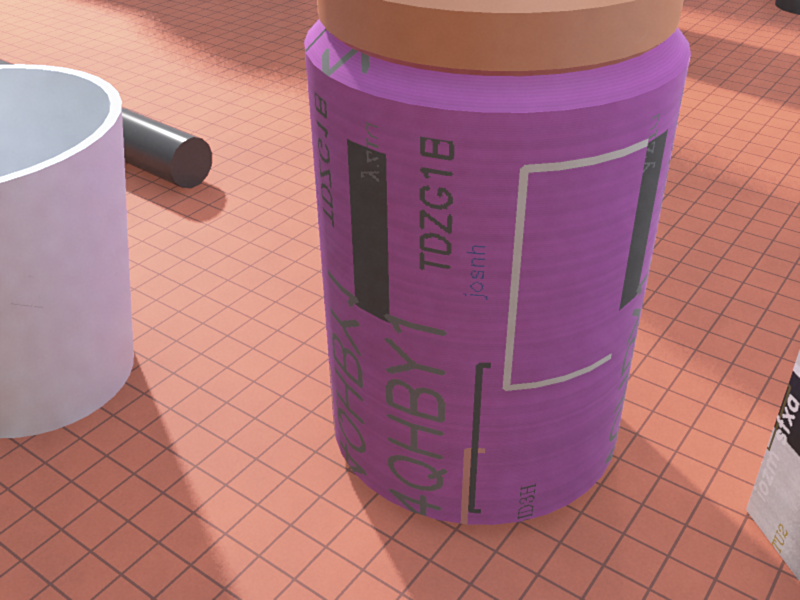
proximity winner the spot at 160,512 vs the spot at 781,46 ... the spot at 160,512
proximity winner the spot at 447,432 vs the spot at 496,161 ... the spot at 496,161
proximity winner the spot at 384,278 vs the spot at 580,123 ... the spot at 580,123
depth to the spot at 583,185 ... 7in
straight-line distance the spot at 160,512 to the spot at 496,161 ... 6in
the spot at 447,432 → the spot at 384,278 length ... 2in
